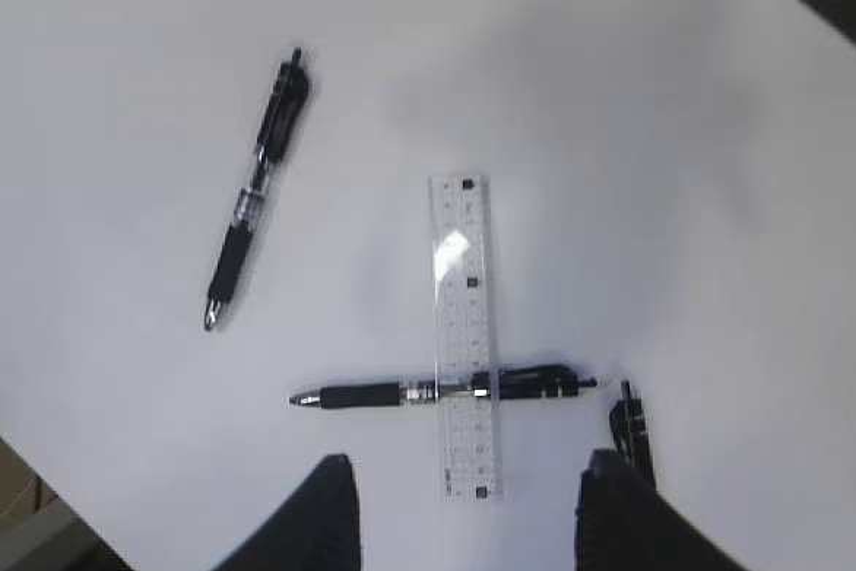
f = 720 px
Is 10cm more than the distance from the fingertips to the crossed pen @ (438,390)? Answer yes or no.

no

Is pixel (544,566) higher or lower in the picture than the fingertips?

Pixel (544,566) is lower in the picture.

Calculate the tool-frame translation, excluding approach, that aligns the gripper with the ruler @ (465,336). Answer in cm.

The in-plane displacement from the gripper axis to the ruler @ (465,336) amounts to 0.4cm to the right and 7.5cm down.

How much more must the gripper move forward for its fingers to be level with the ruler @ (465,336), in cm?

Along where the gripper points, the separation between its tips and the ruler @ (465,336) is 21.0cm.

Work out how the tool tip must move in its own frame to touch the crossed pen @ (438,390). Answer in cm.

The hand-frame displacement from the fingertips to the crossed pen @ (438,390) is 0.8cm to the left, 9.8cm down and 19.9cm forward.

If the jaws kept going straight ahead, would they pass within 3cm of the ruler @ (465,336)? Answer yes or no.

no

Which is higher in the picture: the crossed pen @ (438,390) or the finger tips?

The crossed pen @ (438,390) is higher in the picture.

